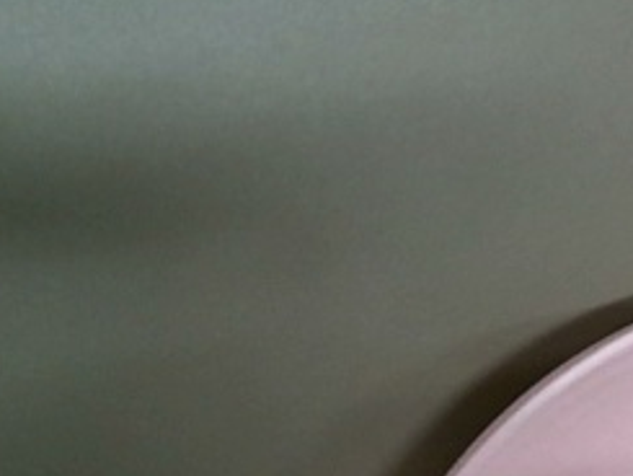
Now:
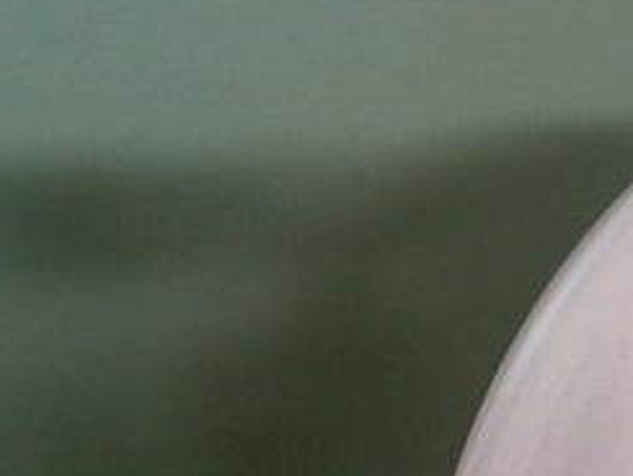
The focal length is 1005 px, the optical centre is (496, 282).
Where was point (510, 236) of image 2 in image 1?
out of view
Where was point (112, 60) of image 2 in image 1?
out of view
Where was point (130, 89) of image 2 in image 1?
out of view
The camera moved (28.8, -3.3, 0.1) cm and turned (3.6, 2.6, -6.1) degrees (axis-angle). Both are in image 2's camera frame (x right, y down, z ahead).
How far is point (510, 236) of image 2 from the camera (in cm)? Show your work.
Same point in image 1: out of view, so can't triangulate
Depth by eye ≈ 31.8 cm
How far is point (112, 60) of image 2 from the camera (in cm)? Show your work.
Same point in image 1: out of view, so can't triangulate
Depth by eye ≈ 26.7 cm
